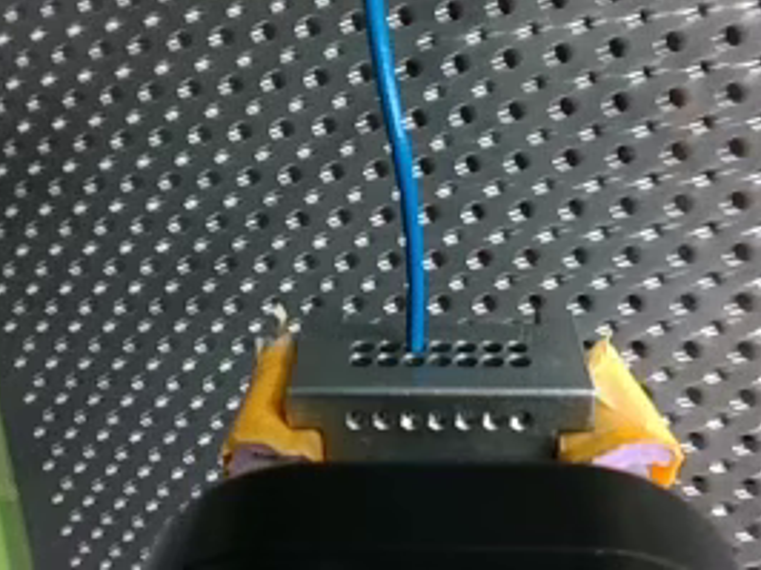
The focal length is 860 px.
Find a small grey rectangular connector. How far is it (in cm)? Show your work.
Position in the image: (479, 399)
Edge pixels: (290, 387), (593, 391)
Span in pixels = sqrt((593 - 290)^2 + (391 - 387)^2) = 303 px
Real span ≈ 4.4 cm
Depth = focal length * real span / span in pixels = 860 * 4.4 / 303 = 12.5 cm
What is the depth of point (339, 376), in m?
0.127
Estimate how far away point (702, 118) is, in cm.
31.9
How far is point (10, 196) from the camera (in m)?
0.417
